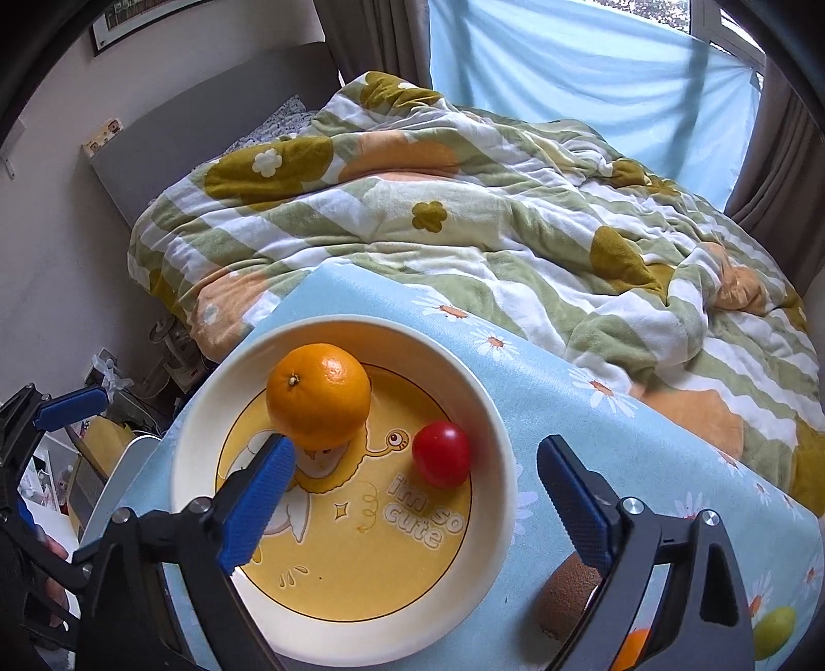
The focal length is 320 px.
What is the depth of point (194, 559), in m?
0.048
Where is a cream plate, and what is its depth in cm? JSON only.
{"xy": [495, 413], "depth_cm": 15.0}
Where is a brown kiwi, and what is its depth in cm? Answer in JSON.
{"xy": [567, 599], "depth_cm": 10.1}
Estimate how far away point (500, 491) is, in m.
0.133
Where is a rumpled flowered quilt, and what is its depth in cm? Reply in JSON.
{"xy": [464, 217], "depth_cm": 52.2}
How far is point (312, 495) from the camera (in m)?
0.165
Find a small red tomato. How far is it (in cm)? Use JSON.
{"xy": [441, 454], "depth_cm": 14.9}
